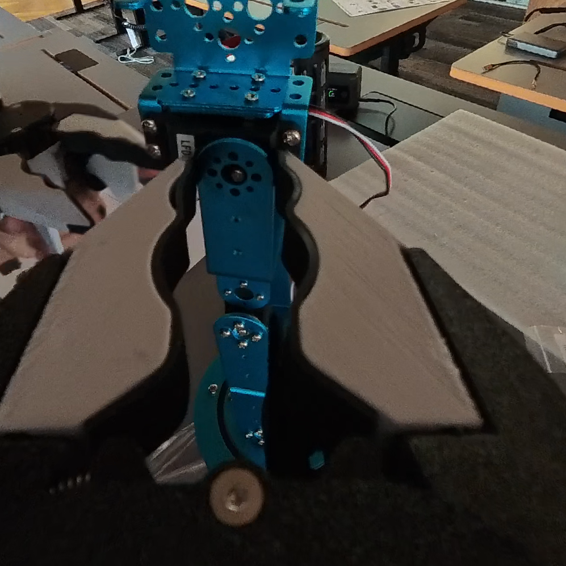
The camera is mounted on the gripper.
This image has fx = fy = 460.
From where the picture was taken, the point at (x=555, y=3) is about 216.6 centimetres away.
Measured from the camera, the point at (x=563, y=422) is 7.1 centimetres away.
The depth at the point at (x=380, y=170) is 58.1 centimetres.
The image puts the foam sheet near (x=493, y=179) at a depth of 56.4 centimetres.
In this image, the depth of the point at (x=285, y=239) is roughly 11.3 centimetres.
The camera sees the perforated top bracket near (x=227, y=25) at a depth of 13.3 centimetres.
